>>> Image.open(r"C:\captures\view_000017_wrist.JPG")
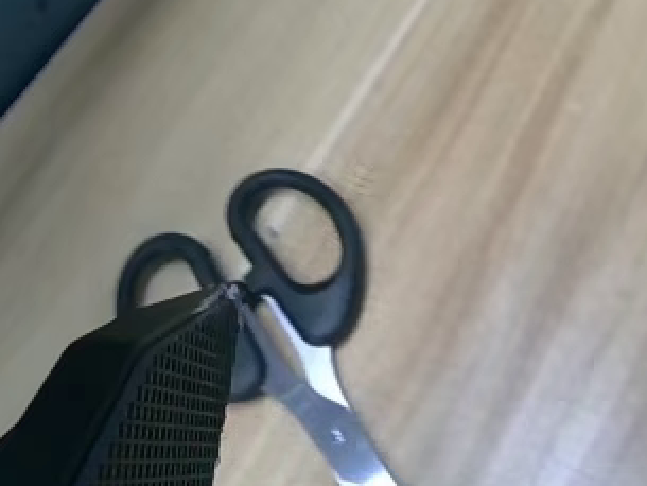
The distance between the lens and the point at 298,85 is 24.5 cm.
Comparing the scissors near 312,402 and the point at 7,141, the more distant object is the point at 7,141.
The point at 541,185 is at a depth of 21.2 cm.
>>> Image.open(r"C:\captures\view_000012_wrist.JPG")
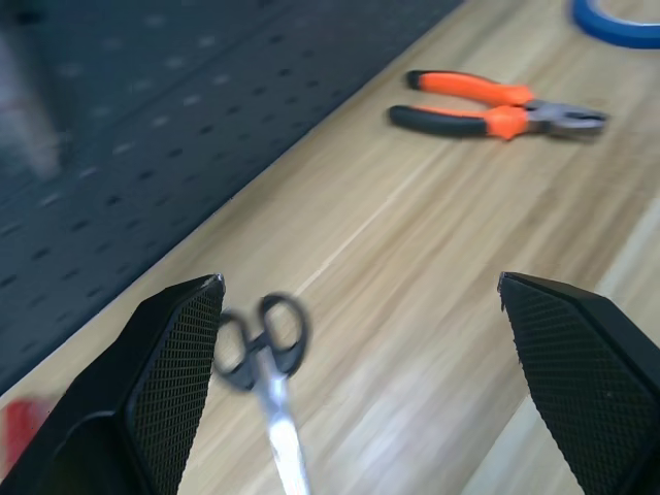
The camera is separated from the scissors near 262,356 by 23.9 cm.
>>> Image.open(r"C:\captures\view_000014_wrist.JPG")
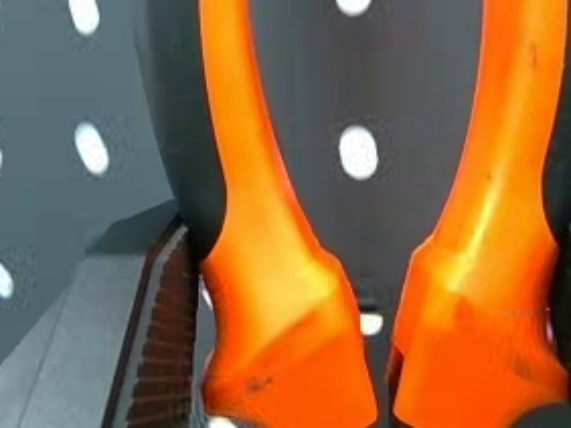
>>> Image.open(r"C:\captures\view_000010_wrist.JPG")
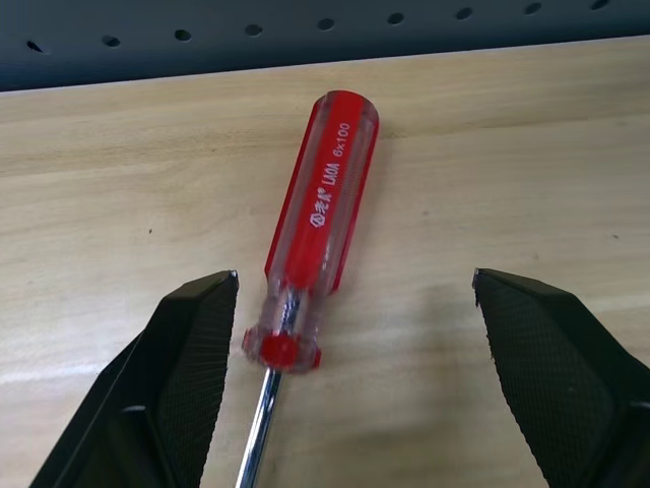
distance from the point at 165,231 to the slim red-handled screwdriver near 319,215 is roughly 5.6 cm
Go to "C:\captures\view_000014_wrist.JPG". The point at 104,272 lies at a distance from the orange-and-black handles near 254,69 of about 2.5 cm.
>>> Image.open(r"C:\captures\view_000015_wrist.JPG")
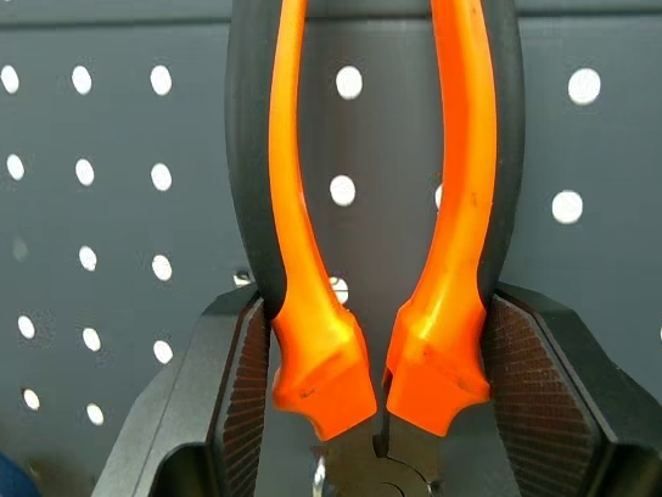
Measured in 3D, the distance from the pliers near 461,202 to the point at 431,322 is 2.1 cm.
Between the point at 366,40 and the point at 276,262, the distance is 5.7 cm.
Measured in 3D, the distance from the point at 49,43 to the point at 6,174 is 3.9 cm.
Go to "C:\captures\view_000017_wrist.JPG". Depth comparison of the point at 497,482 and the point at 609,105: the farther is the point at 609,105.
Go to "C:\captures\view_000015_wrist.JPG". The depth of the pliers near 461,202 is 8.1 cm.
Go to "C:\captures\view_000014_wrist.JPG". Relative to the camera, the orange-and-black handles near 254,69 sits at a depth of 8.0 cm.
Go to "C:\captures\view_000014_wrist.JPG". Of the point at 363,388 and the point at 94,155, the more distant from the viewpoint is the point at 94,155.
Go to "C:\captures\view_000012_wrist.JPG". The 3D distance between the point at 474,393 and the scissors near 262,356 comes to 12.0 cm.
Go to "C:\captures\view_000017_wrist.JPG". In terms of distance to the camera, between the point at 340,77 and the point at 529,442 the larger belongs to the point at 340,77.
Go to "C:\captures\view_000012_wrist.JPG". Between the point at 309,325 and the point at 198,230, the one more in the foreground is the point at 309,325.
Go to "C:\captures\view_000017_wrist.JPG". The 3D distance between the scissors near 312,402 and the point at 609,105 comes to 11.0 cm.
